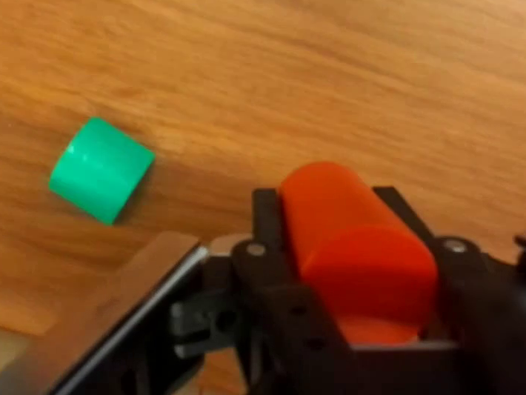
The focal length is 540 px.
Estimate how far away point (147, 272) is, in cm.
11.6
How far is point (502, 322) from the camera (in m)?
0.094
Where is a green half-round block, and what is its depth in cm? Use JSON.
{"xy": [102, 164], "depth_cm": 21.2}
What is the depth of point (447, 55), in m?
0.218
